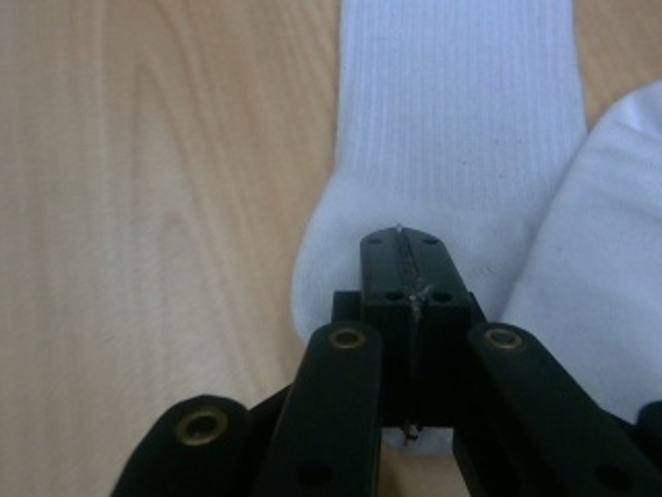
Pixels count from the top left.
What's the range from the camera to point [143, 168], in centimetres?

Approximately 12.4 cm

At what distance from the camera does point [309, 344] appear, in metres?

Approximately 0.071 m

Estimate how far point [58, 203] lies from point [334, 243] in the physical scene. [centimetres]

Approximately 7.4 cm

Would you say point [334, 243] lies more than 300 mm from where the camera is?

No

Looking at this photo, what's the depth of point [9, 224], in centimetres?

Approximately 11.9 cm

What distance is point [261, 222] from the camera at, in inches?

Approximately 4.7 in

